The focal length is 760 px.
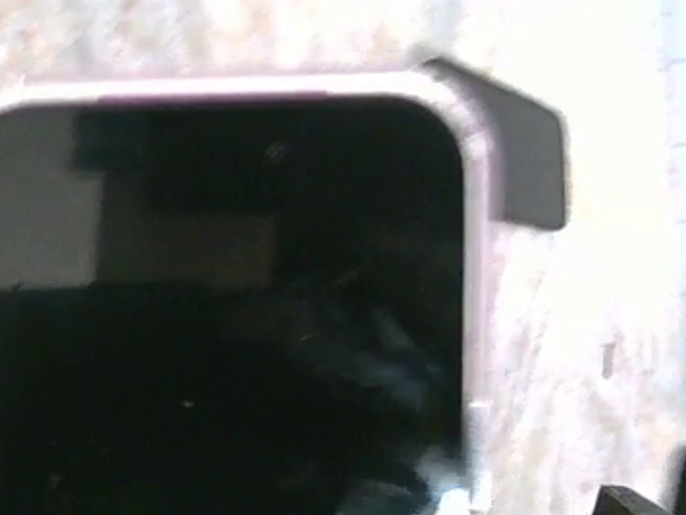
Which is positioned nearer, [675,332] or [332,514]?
[332,514]

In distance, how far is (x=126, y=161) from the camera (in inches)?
4.08

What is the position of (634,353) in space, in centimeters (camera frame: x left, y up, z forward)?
(-20.9, -7.0, 56.6)

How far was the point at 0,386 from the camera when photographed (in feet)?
0.341

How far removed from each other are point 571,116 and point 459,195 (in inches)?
17.32

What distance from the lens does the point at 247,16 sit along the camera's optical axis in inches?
11.87

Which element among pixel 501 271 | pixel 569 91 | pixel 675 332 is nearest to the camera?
pixel 501 271

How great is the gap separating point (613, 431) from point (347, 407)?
1.533ft

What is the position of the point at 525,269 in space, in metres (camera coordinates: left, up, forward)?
(-0.105, -0.007, 0.454)

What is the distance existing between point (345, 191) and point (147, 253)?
3.0cm

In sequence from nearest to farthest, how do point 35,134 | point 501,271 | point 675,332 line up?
point 35,134
point 501,271
point 675,332

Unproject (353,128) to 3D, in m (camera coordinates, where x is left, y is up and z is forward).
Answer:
(-0.001, 0.018, 0.104)

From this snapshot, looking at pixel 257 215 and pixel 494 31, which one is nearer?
pixel 257 215

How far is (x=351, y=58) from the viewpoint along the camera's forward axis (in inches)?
13.75

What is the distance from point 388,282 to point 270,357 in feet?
0.066

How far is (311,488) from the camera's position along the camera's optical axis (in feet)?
0.370

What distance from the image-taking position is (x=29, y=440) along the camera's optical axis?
10.5 cm

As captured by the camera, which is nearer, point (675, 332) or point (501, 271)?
point (501, 271)

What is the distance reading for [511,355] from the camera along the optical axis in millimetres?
435

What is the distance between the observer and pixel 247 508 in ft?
0.368

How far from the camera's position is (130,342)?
10.7 centimetres

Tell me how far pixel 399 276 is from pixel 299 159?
22 millimetres
